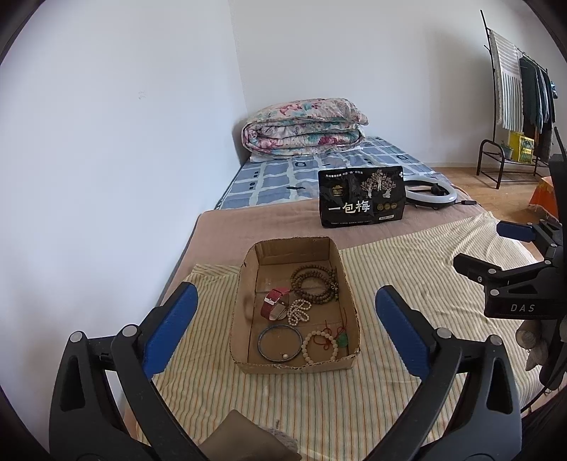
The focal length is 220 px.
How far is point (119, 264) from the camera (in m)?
0.330
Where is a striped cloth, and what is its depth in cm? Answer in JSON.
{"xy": [319, 397], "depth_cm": 23.0}
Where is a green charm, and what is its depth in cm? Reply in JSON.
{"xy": [342, 340], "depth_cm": 29.4}
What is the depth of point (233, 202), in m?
0.830
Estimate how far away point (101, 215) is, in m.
0.294
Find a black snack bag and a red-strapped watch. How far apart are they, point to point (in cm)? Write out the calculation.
Black snack bag: at (361, 197), depth ≈ 54.1 cm
Red-strapped watch: at (275, 301), depth ≈ 32.3 cm
Gap across the image ≈ 28.7 cm
Depth gap = 54.1 − 32.3 = 21.8 cm
Straight-line distance = √(gap across the image² + depth gap²) = √(28.7² + 21.8²) = 36.0 cm
